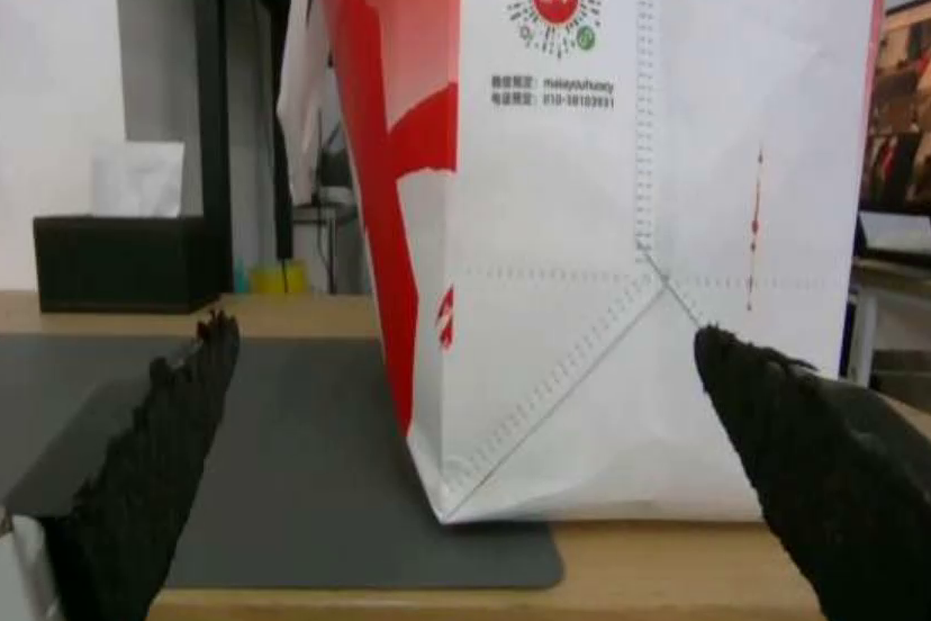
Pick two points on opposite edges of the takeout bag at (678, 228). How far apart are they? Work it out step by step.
True size ~ 25.1 cm
Edge pixels: (363, 228), (855, 228)
Size in the image = 855 - 363 = 492 px
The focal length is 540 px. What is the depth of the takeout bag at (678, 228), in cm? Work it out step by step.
Distance from the camera = focal length * true size / size in the image = 540 * 25.1 / 492 = 27.5 cm
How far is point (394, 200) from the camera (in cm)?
28.3
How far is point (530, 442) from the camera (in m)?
0.267
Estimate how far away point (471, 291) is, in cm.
26.0
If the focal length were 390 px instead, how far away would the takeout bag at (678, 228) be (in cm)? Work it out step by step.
Distance from the camera = focal length * true size / size in the image = 390 * 25.1 / 492 = 19.9 cm
